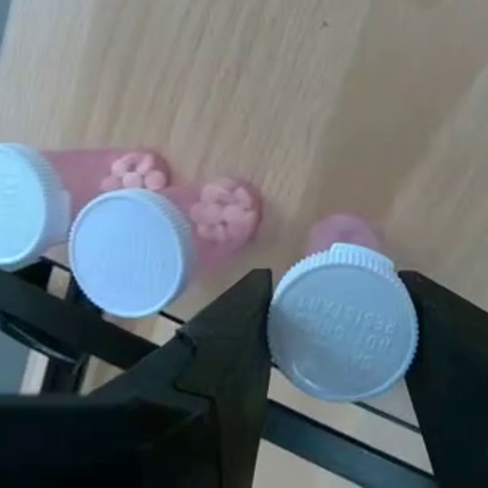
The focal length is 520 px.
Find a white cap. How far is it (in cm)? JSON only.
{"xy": [344, 331], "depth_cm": 9.1}
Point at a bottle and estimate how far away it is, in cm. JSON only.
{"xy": [150, 236], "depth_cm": 13.5}
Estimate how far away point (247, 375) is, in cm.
7.3
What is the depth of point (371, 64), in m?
0.181
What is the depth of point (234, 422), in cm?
6.5
